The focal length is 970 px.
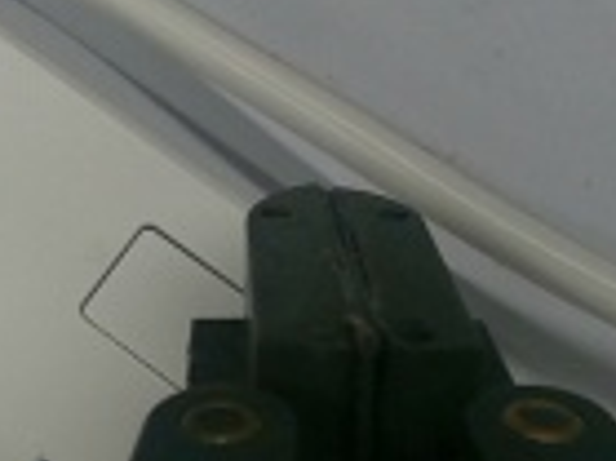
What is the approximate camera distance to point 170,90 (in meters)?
0.144

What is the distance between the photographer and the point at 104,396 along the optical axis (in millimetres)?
109

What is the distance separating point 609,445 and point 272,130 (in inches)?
3.27

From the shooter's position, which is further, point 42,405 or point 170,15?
point 170,15

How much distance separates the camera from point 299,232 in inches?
3.72

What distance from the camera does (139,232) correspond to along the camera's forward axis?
0.370 feet

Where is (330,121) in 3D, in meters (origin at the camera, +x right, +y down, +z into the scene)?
(0.003, -0.014, 0.124)

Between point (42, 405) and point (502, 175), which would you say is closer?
point (42, 405)

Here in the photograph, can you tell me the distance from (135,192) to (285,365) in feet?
0.143

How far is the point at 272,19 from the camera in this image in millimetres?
145

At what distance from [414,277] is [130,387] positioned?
40mm

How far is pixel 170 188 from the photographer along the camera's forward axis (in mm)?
113

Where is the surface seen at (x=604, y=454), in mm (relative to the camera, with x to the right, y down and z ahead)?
(21, 16, 70)

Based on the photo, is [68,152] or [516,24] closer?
[68,152]

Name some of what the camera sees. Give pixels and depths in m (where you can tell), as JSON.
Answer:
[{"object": "square socket cover", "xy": [161, 290], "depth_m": 0.111}, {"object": "cord", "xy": [192, 15]}]

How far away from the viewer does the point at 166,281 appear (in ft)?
0.366

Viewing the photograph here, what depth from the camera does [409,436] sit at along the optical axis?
3.05 inches

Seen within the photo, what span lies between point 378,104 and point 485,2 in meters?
0.023
